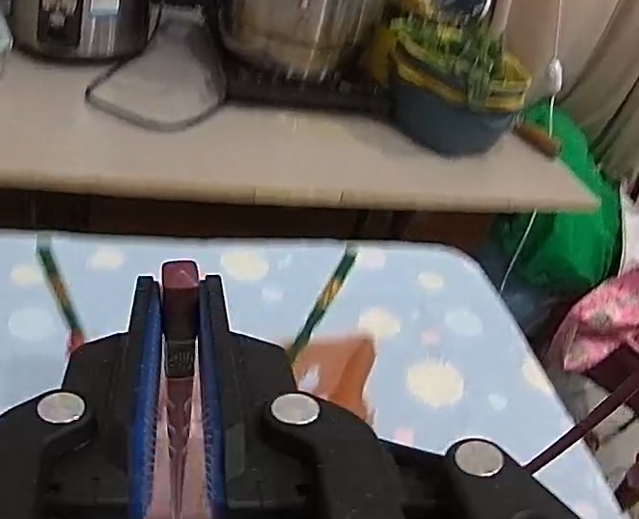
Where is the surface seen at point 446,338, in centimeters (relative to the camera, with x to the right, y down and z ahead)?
(14.1, 8.9, 64.1)

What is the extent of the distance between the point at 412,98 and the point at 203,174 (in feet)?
1.200

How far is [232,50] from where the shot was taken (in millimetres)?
901

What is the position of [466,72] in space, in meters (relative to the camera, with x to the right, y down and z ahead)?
(0.220, -0.255, 0.809)

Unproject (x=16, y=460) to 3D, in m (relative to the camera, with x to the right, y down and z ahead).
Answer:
(-0.036, 0.027, 0.065)

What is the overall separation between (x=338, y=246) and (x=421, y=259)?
0.358ft

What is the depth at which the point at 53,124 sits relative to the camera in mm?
712

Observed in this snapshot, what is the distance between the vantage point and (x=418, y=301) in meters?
0.680

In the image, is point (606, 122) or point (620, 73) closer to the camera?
point (620, 73)

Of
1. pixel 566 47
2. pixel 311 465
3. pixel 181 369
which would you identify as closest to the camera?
pixel 311 465

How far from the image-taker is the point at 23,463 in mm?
65

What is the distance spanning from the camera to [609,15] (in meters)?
1.208

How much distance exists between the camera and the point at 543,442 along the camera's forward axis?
553 millimetres

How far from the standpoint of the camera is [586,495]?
509mm

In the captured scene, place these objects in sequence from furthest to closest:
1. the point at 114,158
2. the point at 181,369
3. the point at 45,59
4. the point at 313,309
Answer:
1. the point at 45,59
2. the point at 114,158
3. the point at 313,309
4. the point at 181,369

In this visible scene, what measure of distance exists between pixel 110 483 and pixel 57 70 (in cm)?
90.4

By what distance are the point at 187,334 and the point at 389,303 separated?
555mm

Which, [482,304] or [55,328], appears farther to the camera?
[482,304]

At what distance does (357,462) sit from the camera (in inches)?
2.91

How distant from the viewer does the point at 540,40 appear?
45.82 inches

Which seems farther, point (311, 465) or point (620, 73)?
point (620, 73)

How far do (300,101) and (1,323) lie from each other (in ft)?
1.881

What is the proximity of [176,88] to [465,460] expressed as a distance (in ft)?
2.910
